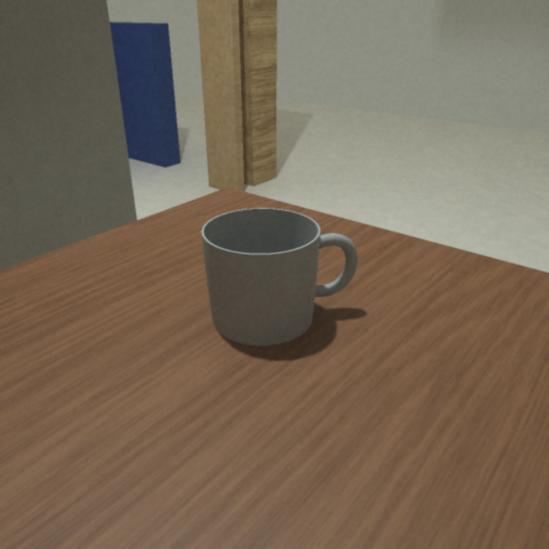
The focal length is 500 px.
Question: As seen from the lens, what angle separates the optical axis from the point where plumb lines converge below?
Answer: 62°

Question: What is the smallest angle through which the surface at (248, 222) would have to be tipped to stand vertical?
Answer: 1°

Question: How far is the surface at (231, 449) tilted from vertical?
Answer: 90°

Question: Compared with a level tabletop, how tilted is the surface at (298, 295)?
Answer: 87°

